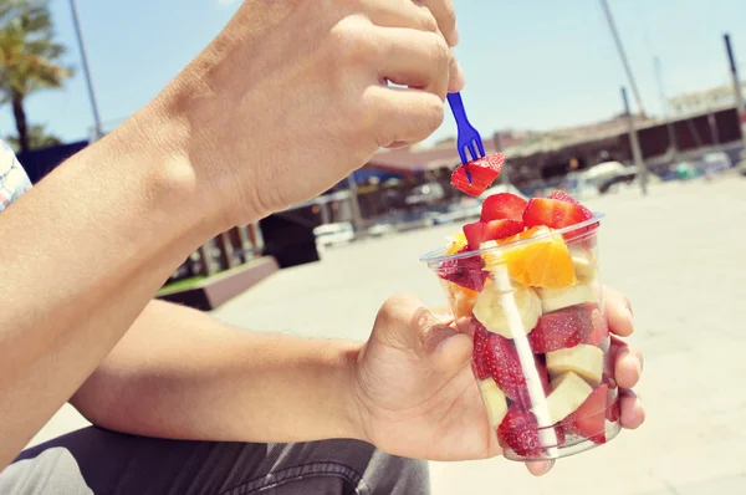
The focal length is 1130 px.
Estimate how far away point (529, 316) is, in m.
0.572
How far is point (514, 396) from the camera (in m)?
0.587
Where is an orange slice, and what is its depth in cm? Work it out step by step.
Pixel: (538, 260)
Edge pixels: (497, 243), (575, 271)
Apparent size = sqrt((575 - 497)**2 + (271 - 243)**2) = 83 px
Actual size ~ 4.1 cm
Depth = focal length * actual size / apparent size = 1130 * 4.1 / 83 = 55.8 cm
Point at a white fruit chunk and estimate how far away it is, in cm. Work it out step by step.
Pixel: (496, 310)
Edge pixels: (474, 310), (540, 309)
Apparent size = sqrt((540 - 474)**2 + (310 - 309)**2) = 66 px
Actual size ~ 3.3 cm
Depth = focal length * actual size / apparent size = 1130 * 3.3 / 66 = 56.5 cm
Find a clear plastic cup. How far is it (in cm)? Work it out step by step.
Pixel: (536, 338)
Edge pixels: (511, 239), (566, 455)
Apparent size = sqrt((566 - 511)**2 + (455 - 239)**2) = 223 px
Actual size ~ 11.5 cm
Depth = focal length * actual size / apparent size = 1130 * 11.5 / 223 = 58.3 cm
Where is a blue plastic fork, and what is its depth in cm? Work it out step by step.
Pixel: (465, 133)
Edge pixels: (454, 93), (470, 183)
Apparent size = sqrt((470 - 454)**2 + (183 - 93)**2) = 91 px
Actual size ~ 4.9 cm
Depth = focal length * actual size / apparent size = 1130 * 4.9 / 91 = 60.8 cm
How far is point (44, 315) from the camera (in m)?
0.477
